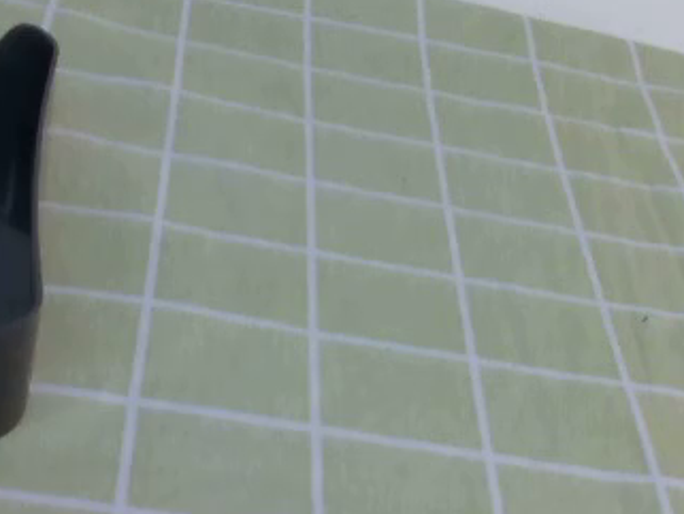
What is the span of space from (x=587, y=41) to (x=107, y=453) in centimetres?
37.4

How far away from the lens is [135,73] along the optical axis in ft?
1.621

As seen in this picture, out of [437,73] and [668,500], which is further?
[437,73]

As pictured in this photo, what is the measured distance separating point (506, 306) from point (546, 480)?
0.266 feet

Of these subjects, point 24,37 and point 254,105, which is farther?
point 254,105

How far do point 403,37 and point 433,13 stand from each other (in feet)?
0.115

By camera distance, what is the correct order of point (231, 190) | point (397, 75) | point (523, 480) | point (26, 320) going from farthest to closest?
point (397, 75) > point (231, 190) > point (523, 480) > point (26, 320)

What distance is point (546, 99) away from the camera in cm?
57.3

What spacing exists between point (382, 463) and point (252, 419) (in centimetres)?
3.9

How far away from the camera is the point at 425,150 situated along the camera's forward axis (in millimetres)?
510

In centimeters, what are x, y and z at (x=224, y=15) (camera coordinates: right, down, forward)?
(-4.9, -10.0, 55.0)

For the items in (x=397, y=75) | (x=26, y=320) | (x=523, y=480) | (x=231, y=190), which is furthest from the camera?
(x=397, y=75)

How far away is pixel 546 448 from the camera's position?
389mm

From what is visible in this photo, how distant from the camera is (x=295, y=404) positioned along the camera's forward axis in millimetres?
374

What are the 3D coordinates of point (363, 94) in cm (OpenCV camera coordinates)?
(0.9, -6.5, 53.0)

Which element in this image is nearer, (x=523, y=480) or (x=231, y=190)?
(x=523, y=480)

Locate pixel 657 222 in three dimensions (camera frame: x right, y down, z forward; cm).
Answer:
(12.4, -1.3, 51.6)

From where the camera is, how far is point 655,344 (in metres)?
0.449

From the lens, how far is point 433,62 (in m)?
0.570

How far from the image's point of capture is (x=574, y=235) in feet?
1.609

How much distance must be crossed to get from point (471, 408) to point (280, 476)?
74 mm

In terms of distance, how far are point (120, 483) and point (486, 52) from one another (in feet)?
1.063

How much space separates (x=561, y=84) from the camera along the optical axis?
23.13 inches
